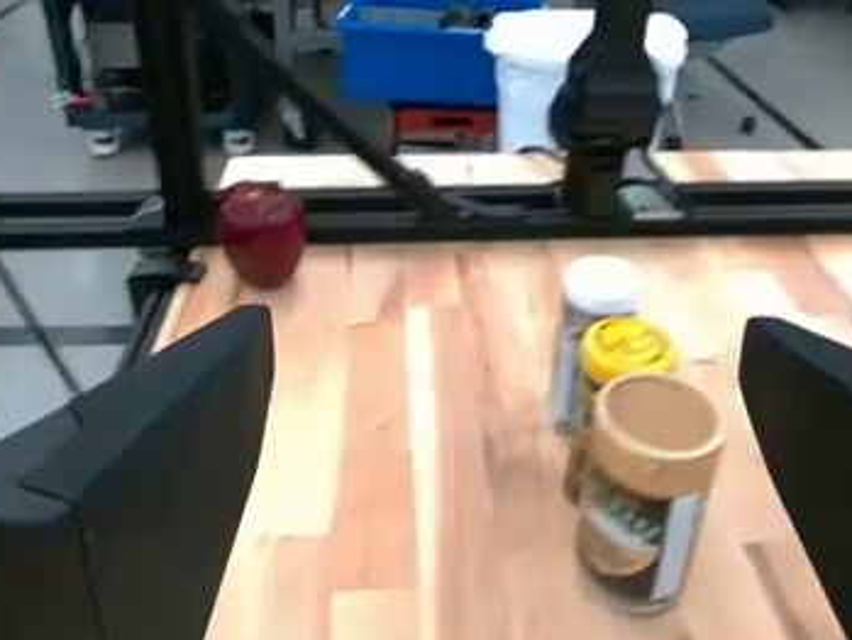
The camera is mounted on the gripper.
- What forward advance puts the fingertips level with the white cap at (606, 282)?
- 33.0 centimeters
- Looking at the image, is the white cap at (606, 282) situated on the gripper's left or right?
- right
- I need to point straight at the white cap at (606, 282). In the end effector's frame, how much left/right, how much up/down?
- right: 8.8 centimeters and down: 14.9 centimeters
